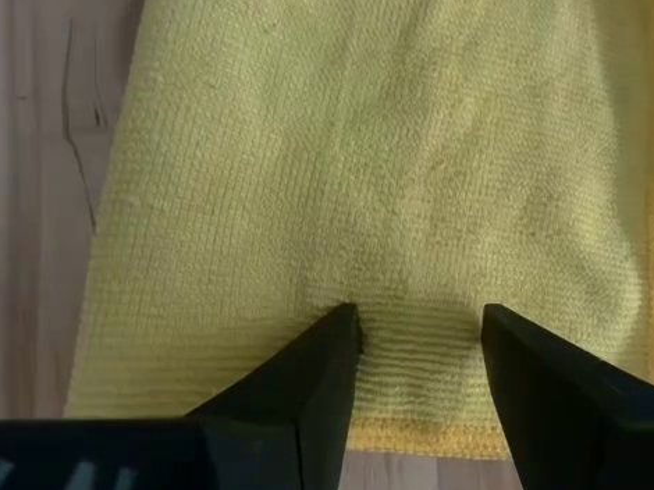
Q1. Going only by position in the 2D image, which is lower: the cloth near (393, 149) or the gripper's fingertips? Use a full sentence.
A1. In the 2D image, the gripper's fingertips appear lower than the cloth near (393, 149).

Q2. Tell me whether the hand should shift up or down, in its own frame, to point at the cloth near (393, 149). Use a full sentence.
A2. In the gripper's frame, the vertical direction toward the cloth near (393, 149) is up.

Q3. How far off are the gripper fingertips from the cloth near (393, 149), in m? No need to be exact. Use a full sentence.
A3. Distance from the claw tips to the cloth near (393, 149) is estimated at 0.04 m.

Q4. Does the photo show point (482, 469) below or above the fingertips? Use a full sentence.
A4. Point (482, 469) appears below the fingertips in the photo.

